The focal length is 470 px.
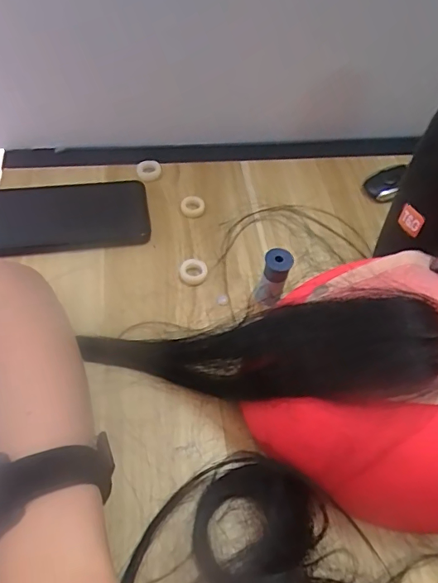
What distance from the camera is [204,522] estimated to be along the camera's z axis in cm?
29.9

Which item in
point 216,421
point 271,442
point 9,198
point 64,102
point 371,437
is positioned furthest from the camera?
point 9,198

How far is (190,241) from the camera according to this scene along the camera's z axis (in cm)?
42.6

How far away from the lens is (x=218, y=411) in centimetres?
33.7

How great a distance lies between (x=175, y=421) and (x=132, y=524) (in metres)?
0.071

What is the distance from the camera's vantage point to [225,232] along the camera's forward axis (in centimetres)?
43.7

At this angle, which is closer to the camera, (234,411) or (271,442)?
(271,442)

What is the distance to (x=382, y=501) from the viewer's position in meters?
0.274

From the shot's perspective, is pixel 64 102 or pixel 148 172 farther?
pixel 148 172

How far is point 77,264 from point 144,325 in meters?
0.091

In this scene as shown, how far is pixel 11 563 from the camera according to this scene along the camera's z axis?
0.649ft

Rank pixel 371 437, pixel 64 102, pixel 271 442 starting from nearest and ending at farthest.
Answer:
1. pixel 371 437
2. pixel 271 442
3. pixel 64 102

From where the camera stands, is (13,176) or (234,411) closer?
(234,411)

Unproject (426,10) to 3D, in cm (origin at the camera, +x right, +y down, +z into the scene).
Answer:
(19.1, -25.8, 43.3)

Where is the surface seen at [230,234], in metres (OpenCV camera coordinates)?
(0.011, -0.053, 0.437)

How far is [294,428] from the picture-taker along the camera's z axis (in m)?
0.272

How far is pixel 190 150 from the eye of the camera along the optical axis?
50.1cm

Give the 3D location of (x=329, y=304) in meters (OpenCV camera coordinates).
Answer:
(0.062, 0.007, 0.267)

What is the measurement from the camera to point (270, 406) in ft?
0.926

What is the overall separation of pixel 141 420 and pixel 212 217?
20.2 centimetres

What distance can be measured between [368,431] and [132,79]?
0.300 m

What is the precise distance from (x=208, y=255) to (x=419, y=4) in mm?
296

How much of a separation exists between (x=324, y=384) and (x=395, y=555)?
13.2cm
